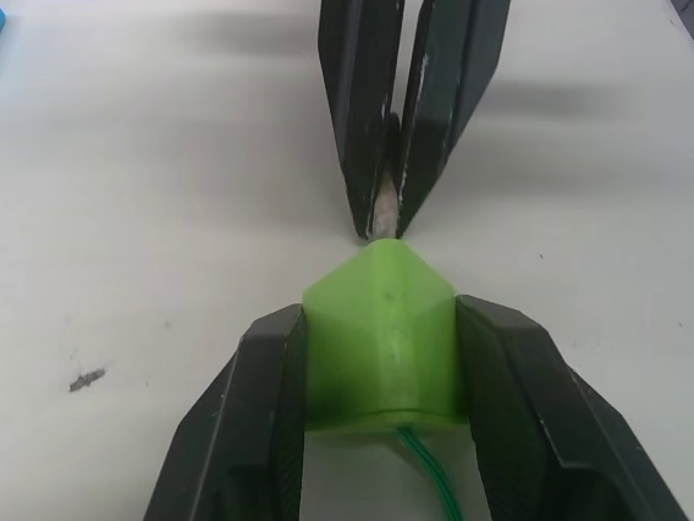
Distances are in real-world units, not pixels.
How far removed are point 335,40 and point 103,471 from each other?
9.4 centimetres

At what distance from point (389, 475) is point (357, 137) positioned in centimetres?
6.5

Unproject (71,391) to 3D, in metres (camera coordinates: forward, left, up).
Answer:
(0.097, 0.057, -0.027)

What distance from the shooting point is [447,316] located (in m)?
0.091

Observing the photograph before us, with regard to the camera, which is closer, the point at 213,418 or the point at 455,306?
the point at 213,418

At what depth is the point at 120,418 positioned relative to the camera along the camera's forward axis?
94 mm

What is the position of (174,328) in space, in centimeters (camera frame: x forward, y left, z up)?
(10.3, 3.7, -1.5)

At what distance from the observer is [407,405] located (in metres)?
0.074

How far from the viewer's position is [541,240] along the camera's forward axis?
0.114 meters

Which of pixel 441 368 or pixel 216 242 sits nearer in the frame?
pixel 441 368

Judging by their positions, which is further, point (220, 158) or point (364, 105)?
point (220, 158)

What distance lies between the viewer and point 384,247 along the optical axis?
8.8 cm

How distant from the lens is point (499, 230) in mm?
115

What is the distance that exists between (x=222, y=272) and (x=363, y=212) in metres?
0.035

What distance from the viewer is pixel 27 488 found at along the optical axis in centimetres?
8.8

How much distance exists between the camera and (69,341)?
4.00 inches

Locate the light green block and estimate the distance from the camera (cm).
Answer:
(383, 334), 7.9 cm

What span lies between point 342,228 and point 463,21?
4.9cm
